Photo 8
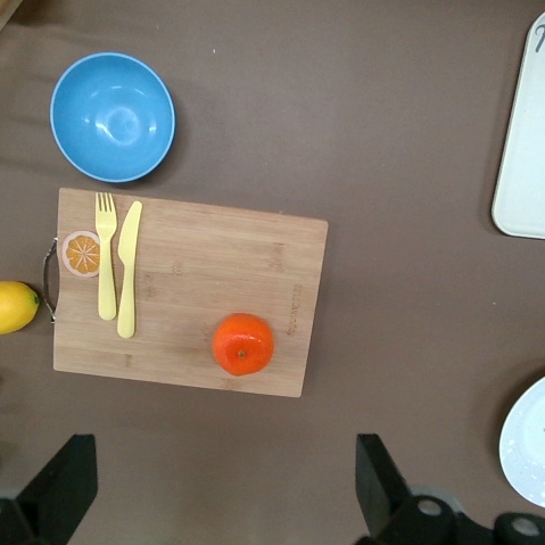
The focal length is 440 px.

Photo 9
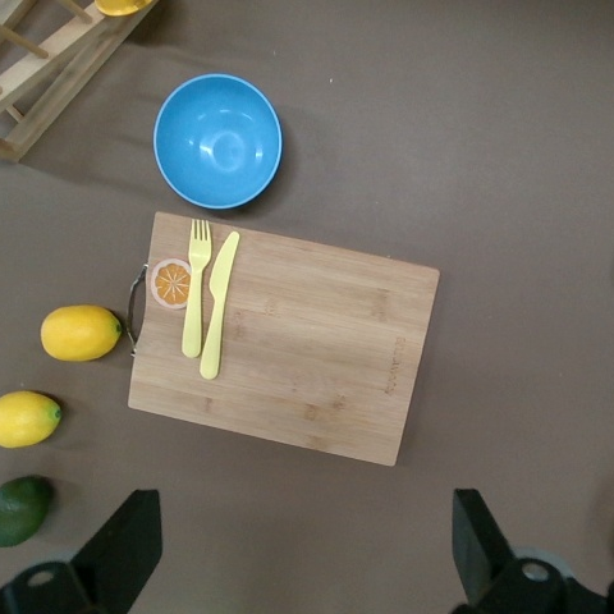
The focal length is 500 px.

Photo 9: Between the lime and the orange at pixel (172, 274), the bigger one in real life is the lime.
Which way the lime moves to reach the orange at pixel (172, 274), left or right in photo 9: right.
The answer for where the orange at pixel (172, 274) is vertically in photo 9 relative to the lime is up.
